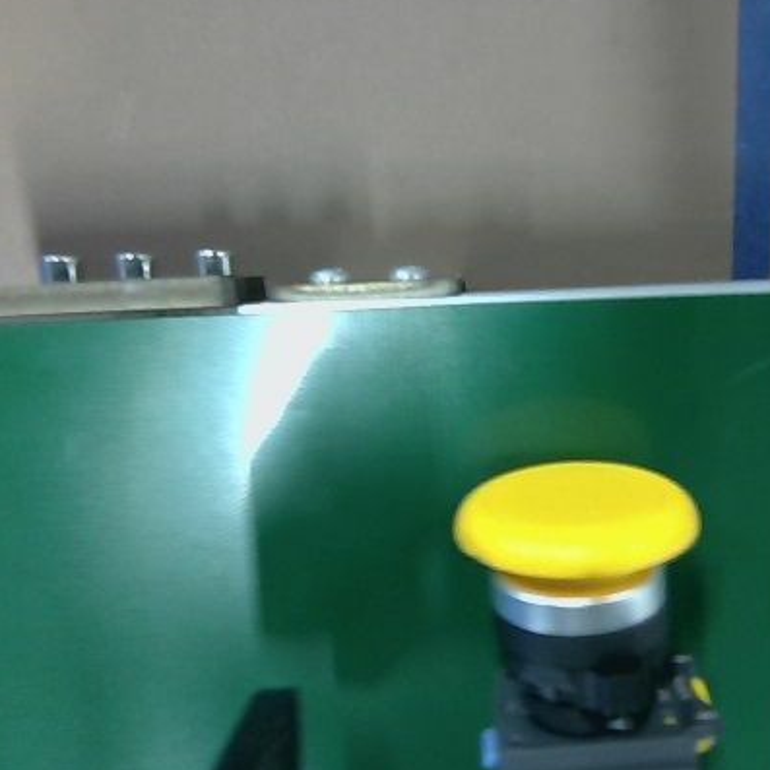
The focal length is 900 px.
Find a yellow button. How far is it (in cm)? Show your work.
Position in the image: (569, 520)
Endpoints: (454, 522), (699, 522)
Span in pixels = 699 - 454 = 245 px
True span ≈ 4.3 cm
Distance from the camera = focal length × true span / span in pixels = 900 × 4.3 / 245 = 15.8 cm
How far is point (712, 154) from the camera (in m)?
0.22
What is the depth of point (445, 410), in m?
0.16
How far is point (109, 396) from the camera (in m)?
0.16
